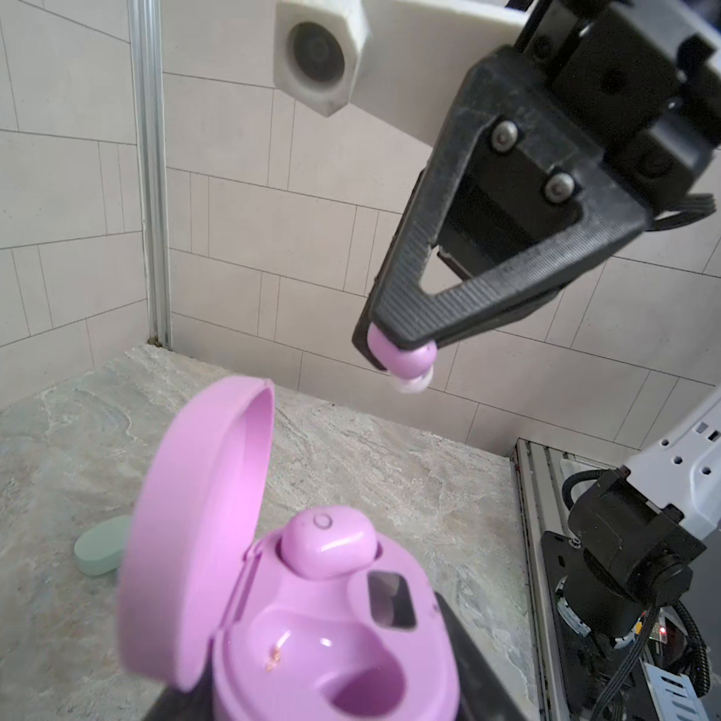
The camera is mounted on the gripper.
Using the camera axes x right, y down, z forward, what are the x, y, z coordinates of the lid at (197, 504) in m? -0.021, 0.018, 0.062
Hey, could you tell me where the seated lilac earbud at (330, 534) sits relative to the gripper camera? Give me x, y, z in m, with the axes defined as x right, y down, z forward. -0.001, 0.031, 0.084
